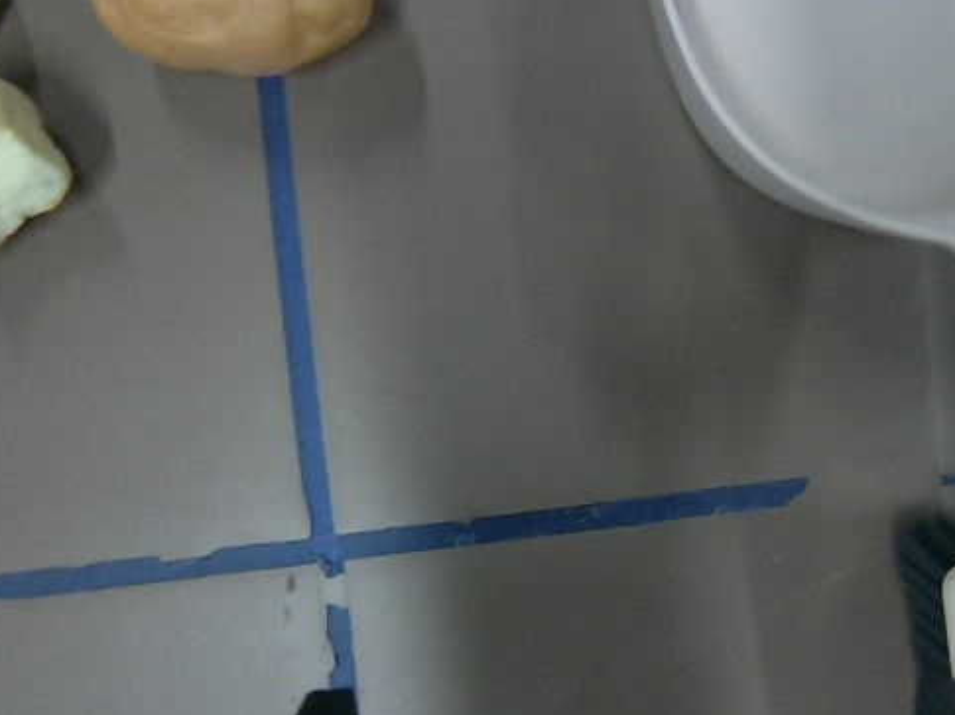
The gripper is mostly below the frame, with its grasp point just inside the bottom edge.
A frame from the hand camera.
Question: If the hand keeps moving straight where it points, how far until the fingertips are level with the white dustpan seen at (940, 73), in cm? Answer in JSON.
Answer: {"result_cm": 20.6}

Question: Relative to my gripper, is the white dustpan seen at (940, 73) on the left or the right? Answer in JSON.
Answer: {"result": "right"}

